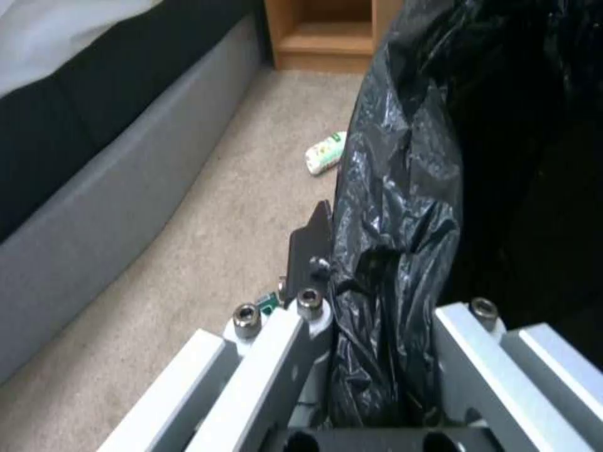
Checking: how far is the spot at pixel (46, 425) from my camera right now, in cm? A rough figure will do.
Roughly 47cm from the viewpoint.

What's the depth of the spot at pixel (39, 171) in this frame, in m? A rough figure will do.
0.51m, roughly.

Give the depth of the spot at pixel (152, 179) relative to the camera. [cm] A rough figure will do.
The camera is 67cm from the spot at pixel (152, 179).

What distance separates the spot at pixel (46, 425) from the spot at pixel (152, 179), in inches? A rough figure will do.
I get 15in.

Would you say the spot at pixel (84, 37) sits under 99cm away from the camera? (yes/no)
yes

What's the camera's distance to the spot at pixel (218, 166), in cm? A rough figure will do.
Roughly 82cm from the viewpoint.

